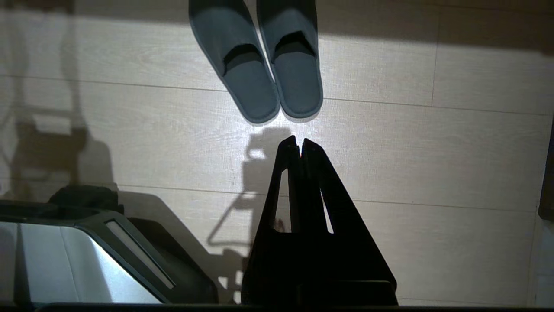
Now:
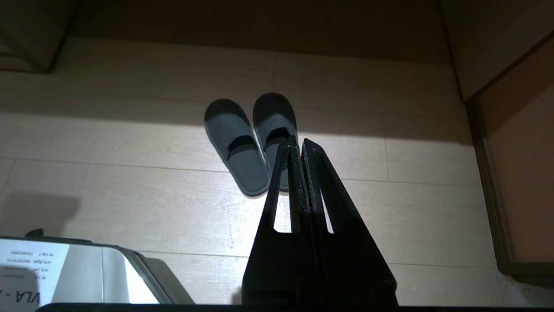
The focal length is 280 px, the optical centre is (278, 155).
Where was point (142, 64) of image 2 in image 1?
out of view
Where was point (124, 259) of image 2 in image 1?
[91, 241]
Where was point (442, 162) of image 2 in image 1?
[508, 81]
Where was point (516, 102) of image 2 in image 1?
out of view
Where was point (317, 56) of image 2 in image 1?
out of view
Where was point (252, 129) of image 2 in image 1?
[257, 29]
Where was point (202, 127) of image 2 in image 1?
[188, 26]
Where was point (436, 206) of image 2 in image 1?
[486, 139]
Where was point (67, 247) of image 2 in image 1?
[16, 227]
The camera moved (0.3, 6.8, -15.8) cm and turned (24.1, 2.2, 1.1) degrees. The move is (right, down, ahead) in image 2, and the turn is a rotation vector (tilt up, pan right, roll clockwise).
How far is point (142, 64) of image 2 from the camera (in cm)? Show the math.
In image 1: out of view, so can't triangulate
Depth ≈ 79.6 cm
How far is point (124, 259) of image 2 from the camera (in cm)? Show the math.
In image 1: (91, 241)
Lens distortion: small
Corrected for the turn = (91, 241) rotated by (-24.1, -2.2, -1.1) degrees = (23, 412)
Shift in y = 412 - 259 = 153 px
Pixels from centre = 412 - 155 = 257 px
Depth = (focal length × move down - pixels from centre × move ahead) / shift = (280 × 6.8 - 257 × (-15.8)) / 153 = (1904 - (-4060.6)) / 153 = 5964.6 / 153 = 39.0 cm
